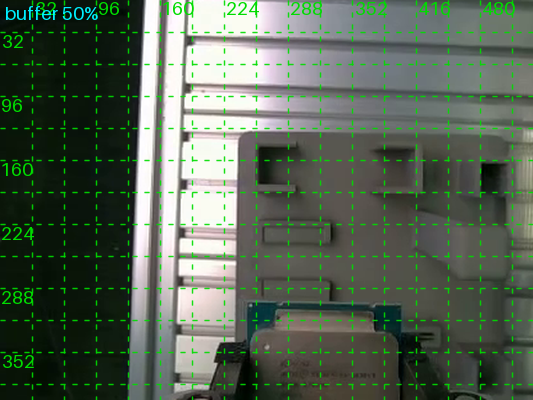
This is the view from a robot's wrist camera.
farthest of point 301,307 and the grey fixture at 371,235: The grey fixture at 371,235.
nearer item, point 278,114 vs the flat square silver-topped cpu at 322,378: The flat square silver-topped cpu at 322,378.
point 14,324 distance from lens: 1309 mm.
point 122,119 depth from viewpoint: 1265 mm.
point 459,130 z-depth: 410 mm.
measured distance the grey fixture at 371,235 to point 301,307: 255 mm.
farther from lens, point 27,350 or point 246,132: Point 27,350.
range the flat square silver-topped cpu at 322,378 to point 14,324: 1350 mm.
